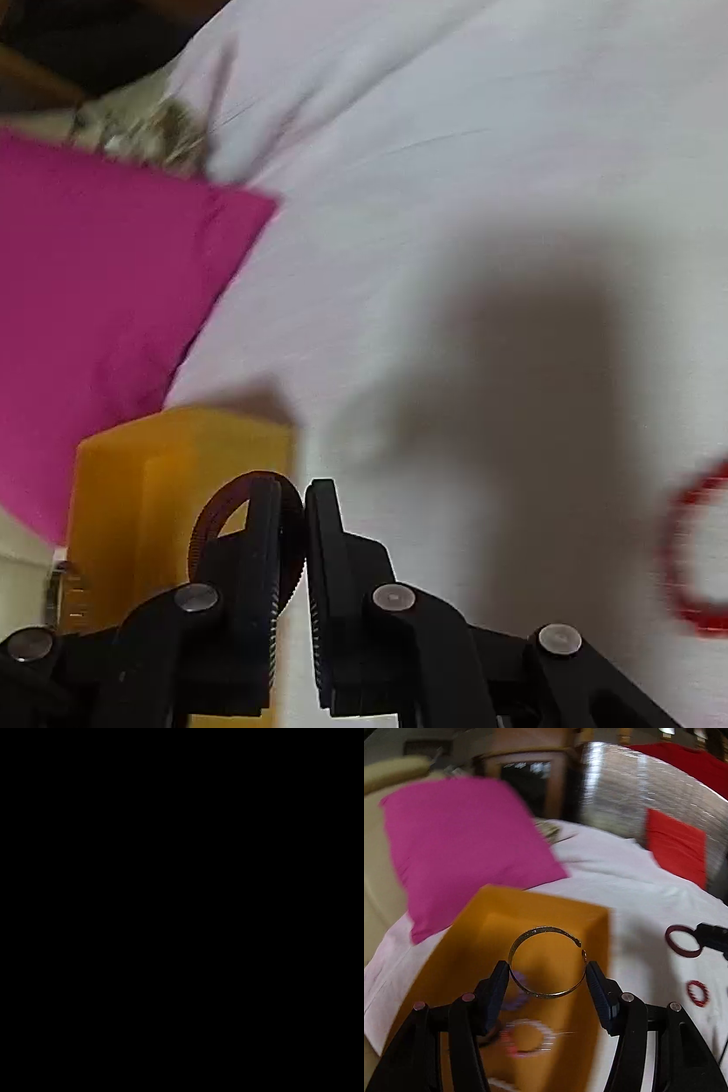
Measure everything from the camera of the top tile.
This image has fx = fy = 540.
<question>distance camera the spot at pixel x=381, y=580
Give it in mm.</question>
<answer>94 mm</answer>
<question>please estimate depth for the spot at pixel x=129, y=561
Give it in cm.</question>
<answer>38.2 cm</answer>
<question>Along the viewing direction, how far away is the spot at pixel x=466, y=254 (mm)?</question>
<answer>264 mm</answer>
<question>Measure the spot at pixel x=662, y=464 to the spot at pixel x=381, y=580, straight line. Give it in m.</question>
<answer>0.128 m</answer>
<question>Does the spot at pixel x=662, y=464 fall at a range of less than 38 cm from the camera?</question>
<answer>yes</answer>
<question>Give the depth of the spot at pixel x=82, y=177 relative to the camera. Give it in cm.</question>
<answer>43.7 cm</answer>
